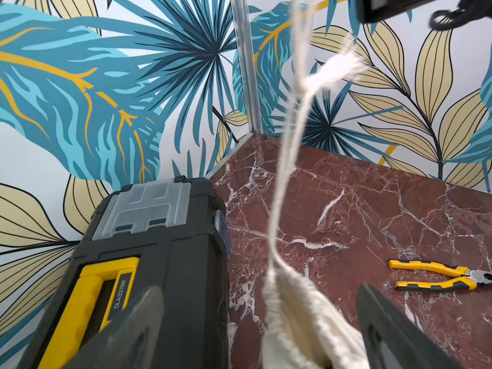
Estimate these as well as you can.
Quick one: lateral offset from the jaws to the black toolbox @ (x=149, y=243), in mm? Count left as positive.
142
If the gripper moves 70mm in the direction it points, is it still short of the black toolbox @ (x=149, y=243), or not?
yep
